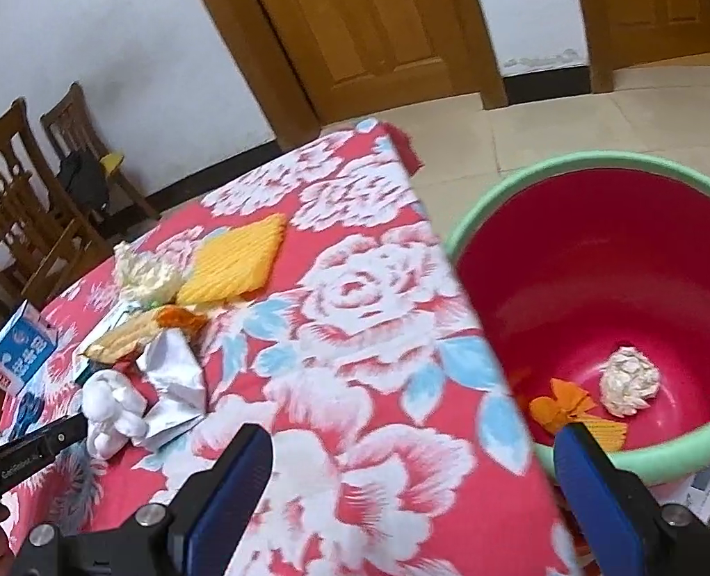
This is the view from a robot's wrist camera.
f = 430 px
- point <596, 64> or point <457, 365> nearer camera: Point <457, 365>
- point <538, 192> or point <99, 212> nearer camera: Point <538, 192>
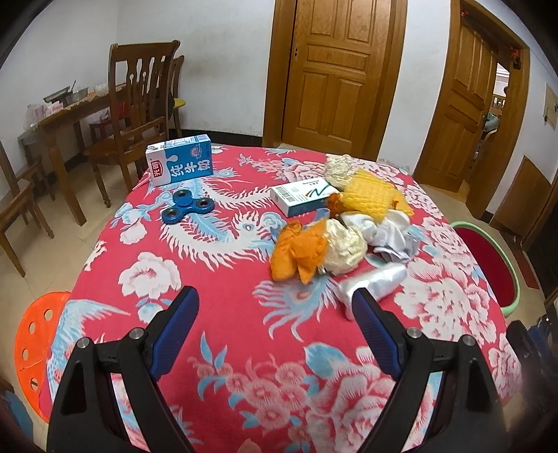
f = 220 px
- point <175, 126> or point <382, 207> nearer camera: Point <382, 207>
- point <245, 368> or point <129, 200> nearer camera: Point <245, 368>
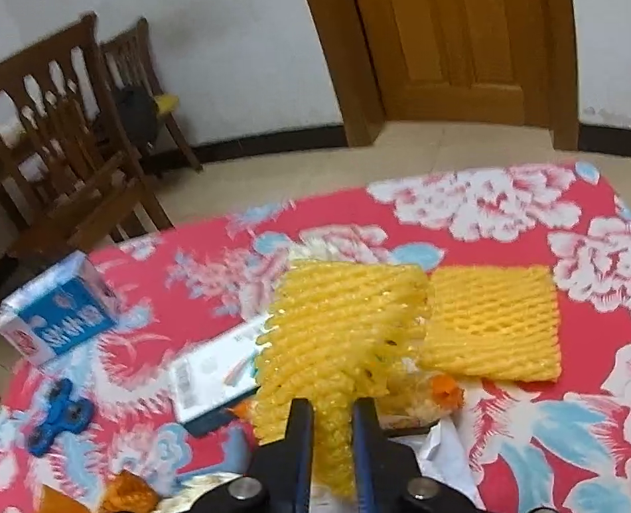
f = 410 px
- point <475, 111> or point <448, 476> nearer camera: Point <448, 476>
- point <508, 460> or point <113, 211> nearer camera: Point <508, 460>
